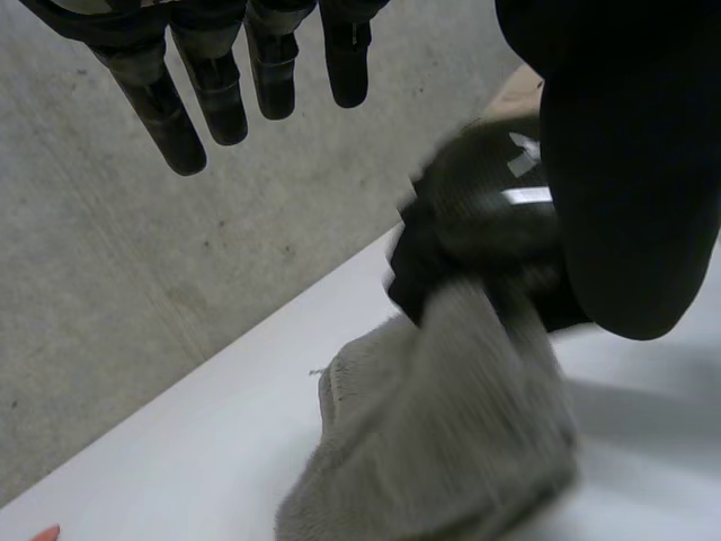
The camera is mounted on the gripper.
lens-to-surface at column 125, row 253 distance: 0.611 m
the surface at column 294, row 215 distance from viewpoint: 0.758 m
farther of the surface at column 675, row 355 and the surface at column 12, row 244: the surface at column 12, row 244
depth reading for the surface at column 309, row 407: 0.424 m
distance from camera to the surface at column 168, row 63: 0.632 m
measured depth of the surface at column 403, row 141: 0.892 m
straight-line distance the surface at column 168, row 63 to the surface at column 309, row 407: 0.531 m
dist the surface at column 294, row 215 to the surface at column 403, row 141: 0.294 m
